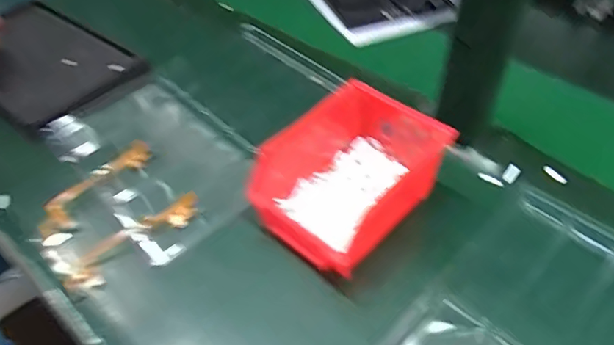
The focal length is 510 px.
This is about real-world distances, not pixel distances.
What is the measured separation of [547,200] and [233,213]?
10.94 inches

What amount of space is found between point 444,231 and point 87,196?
0.323m

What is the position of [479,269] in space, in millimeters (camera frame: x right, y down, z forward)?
(134, 76, 396)

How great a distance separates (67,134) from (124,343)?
0.257 metres

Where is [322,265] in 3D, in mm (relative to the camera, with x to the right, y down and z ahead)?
(12, 73, 398)

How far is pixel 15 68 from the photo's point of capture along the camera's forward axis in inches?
23.83

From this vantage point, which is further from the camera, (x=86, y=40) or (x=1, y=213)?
(x=86, y=40)

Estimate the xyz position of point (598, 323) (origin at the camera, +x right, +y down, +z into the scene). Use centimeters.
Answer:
(21.3, 11.0, 37.2)

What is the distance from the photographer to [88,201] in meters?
0.470

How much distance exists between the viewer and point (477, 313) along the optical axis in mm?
374

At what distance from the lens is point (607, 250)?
1.345 ft

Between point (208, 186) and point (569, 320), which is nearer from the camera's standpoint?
point (569, 320)

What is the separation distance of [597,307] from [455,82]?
216 millimetres

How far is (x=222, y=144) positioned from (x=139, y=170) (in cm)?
8.2

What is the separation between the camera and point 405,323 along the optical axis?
369 mm

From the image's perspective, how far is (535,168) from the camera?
47.4cm

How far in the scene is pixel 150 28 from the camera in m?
1.120

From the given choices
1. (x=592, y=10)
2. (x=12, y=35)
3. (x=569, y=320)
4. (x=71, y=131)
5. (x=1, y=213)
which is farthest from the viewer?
(x=592, y=10)

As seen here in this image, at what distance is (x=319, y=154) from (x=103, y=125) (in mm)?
240

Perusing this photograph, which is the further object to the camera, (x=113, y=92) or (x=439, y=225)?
(x=113, y=92)

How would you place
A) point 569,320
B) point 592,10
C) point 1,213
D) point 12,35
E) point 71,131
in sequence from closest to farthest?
point 569,320 → point 1,213 → point 71,131 → point 12,35 → point 592,10

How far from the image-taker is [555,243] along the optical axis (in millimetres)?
416

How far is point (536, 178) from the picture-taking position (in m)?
0.468
